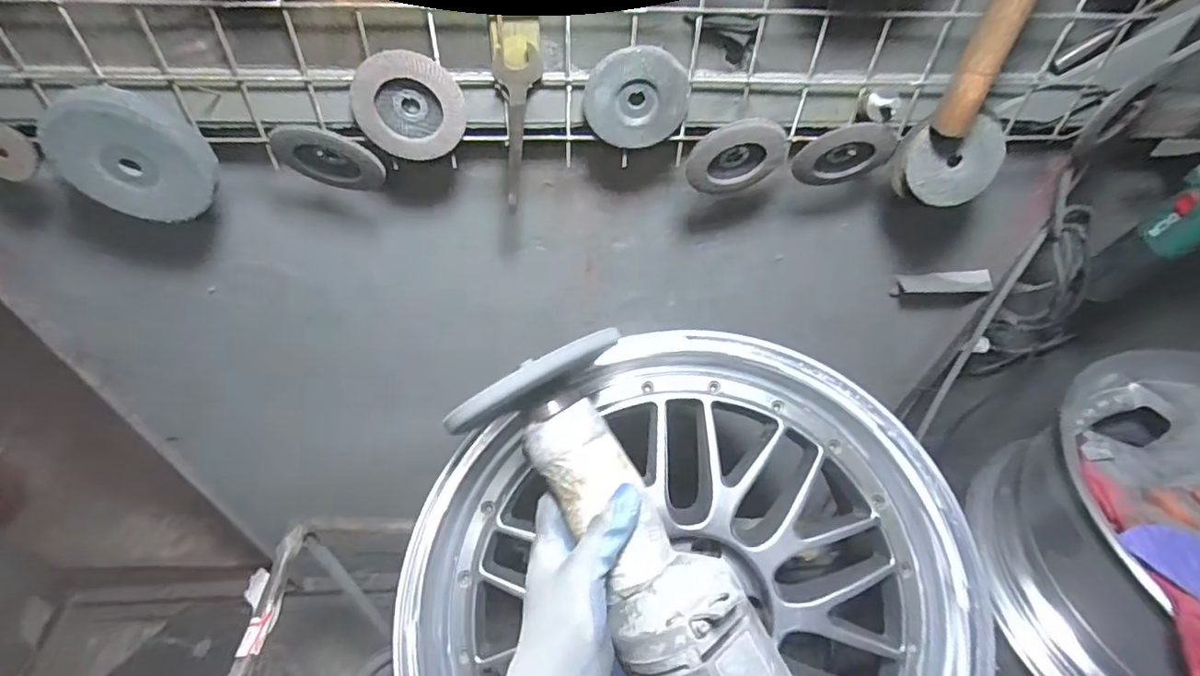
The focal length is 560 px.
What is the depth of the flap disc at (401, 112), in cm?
50.1
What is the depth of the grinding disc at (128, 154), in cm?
49.6
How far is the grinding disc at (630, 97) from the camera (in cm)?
50.5
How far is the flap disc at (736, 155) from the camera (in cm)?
55.0
